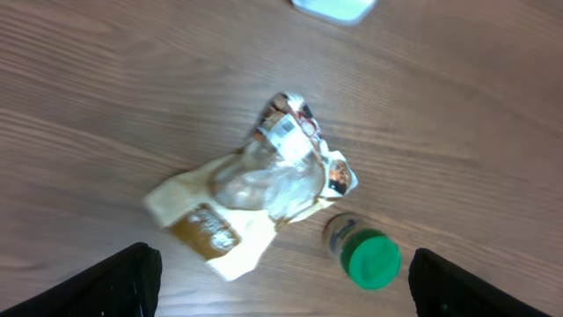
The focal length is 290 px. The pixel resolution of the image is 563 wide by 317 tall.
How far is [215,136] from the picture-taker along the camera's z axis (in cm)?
35.3

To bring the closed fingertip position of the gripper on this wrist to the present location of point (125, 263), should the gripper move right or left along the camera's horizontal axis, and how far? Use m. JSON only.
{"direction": "left", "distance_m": 0.043}

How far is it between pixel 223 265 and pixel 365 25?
1.184 feet

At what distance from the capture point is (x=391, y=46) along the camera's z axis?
0.39 meters

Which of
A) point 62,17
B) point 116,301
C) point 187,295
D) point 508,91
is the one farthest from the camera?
point 508,91

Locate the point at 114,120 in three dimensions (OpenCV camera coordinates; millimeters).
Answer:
(-194, -46, 328)

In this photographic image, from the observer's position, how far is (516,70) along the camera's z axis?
435 mm

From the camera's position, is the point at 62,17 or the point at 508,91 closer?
the point at 62,17

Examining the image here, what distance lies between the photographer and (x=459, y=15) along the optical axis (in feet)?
1.32

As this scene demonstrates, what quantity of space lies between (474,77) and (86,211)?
0.55m

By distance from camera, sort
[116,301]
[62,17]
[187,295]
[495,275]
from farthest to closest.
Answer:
[495,275], [187,295], [62,17], [116,301]

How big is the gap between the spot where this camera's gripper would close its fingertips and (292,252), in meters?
0.31

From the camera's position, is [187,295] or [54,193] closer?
[54,193]

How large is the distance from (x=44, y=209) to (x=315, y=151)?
1.047 feet

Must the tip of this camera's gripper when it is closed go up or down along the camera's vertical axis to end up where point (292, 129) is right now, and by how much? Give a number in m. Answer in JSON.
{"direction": "up", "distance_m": 0.068}

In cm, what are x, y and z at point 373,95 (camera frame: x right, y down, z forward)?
(12.4, -8.8, 39.1)

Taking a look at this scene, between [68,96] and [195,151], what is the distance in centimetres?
14.9

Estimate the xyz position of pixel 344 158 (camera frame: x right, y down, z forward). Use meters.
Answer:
(0.078, -0.001, 0.360)

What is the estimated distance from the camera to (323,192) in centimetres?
36.2

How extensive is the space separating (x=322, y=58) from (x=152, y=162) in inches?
9.78

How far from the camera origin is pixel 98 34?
314 millimetres

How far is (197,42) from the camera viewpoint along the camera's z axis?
0.34 metres

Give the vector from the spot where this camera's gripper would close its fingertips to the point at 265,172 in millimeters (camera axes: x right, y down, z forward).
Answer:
(-19, -19, 238)

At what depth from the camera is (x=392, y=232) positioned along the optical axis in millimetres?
424

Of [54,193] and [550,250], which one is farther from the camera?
[550,250]

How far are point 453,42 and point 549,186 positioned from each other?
30.3cm

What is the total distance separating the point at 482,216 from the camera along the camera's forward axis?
1.492 ft
